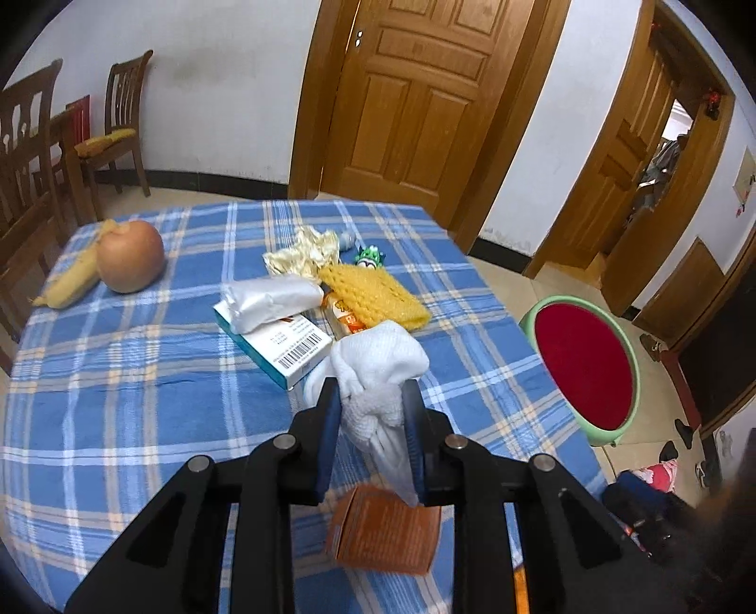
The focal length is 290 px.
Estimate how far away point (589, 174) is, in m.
1.000
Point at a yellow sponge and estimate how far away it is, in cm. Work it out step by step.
Location: (371, 293)
Opposite edges: (338, 264), (410, 330)
Apparent size = √((410 − 338)² + (330 − 264)²) = 98 px
Actual size ≈ 8.3 cm
Distance = focal length × actual size / apparent size = 290 × 8.3 / 98 = 24.6 cm
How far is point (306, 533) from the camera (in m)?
0.133
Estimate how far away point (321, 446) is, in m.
0.078
